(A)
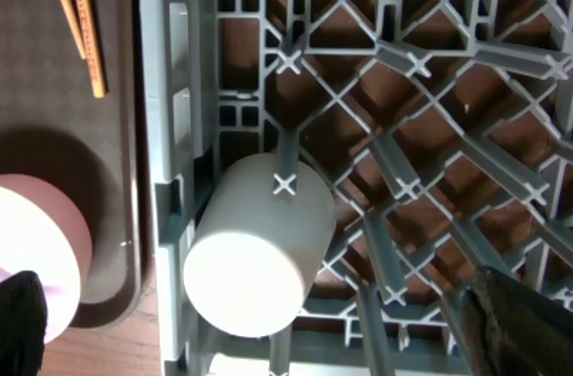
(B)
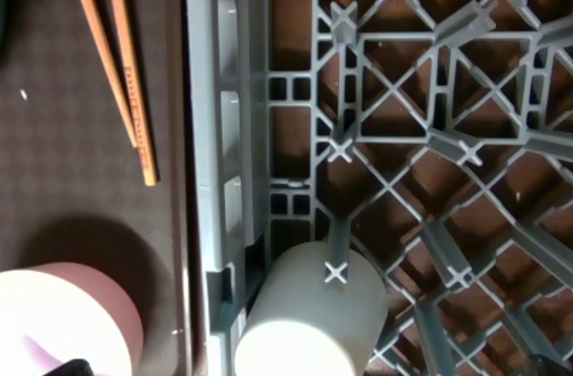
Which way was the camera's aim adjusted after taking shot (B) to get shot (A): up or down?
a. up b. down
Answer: b
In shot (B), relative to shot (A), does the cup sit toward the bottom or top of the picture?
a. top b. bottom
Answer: b
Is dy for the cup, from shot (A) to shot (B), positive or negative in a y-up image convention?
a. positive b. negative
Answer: b
